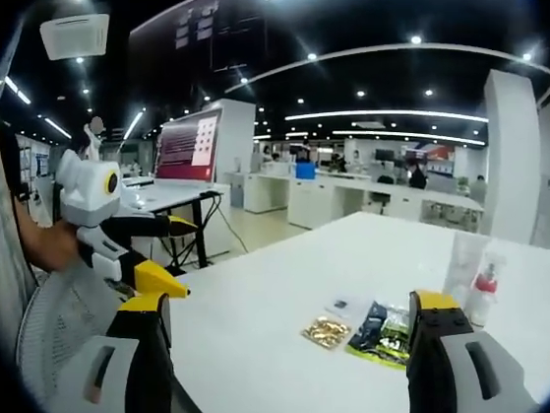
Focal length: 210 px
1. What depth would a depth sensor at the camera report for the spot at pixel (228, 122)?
4.62 m.
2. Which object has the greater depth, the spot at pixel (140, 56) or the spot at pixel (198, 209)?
The spot at pixel (140, 56).
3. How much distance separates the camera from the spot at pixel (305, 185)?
3.05 m.
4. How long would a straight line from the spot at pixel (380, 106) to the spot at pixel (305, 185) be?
3.31 m.
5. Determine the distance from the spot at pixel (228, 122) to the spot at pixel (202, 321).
4.94 m.
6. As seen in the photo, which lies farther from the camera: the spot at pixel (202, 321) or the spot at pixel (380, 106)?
The spot at pixel (380, 106).
